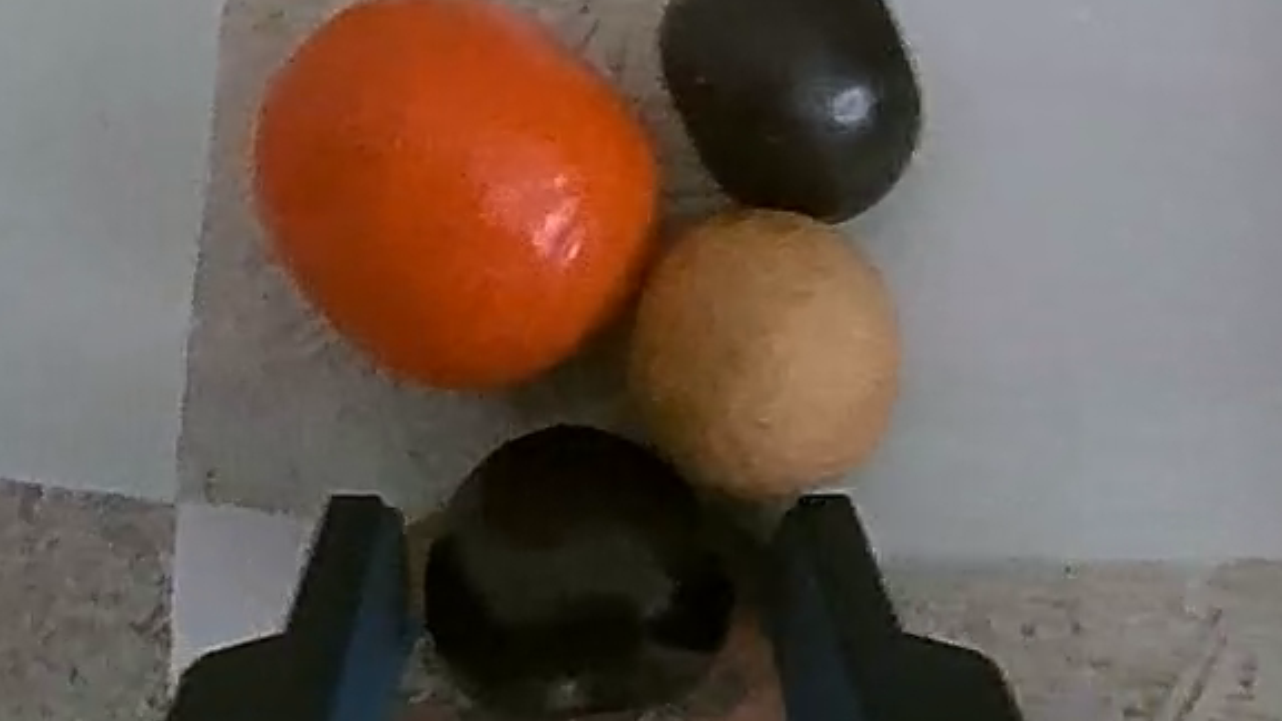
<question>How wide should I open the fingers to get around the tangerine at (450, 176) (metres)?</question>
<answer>0.034 metres</answer>
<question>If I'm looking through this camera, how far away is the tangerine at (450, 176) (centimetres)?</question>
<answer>10.8 centimetres</answer>
